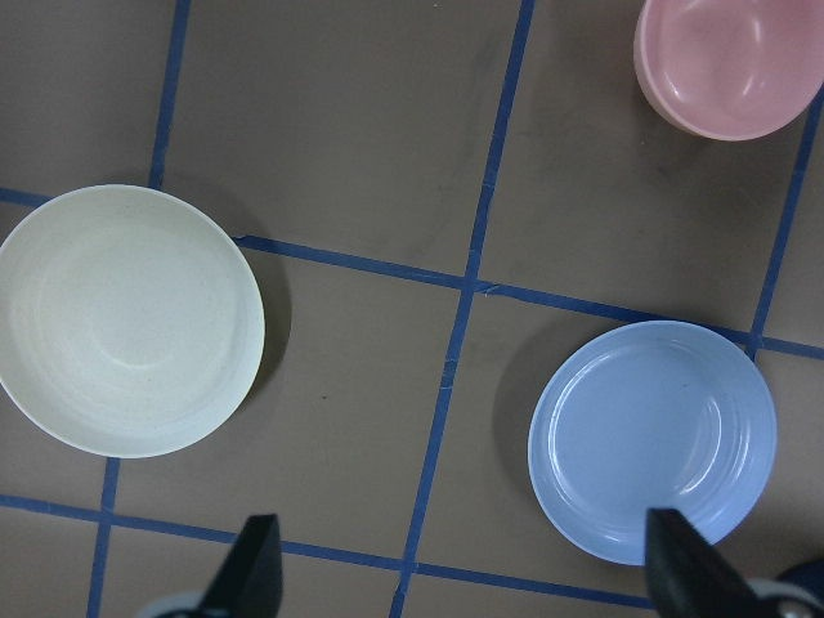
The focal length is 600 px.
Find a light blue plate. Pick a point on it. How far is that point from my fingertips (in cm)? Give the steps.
Where the fingertips would meet: pixel (459, 528), depth ≈ 16.0 cm
Light blue plate: pixel (657, 417), depth ≈ 48.8 cm
Ahead = object depth − fingertip depth = 48.8 − 16.0 = 32.8 cm
Right of the fingertips ≈ 18.4 cm
Down from the fingertips ≈ 3.3 cm
Distance = √(ahead² + right² + down²) = √(32.8² + 18.4² + 3.3²) = 37.8 cm
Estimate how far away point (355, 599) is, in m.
0.498
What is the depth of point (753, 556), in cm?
51.4
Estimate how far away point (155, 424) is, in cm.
46.0
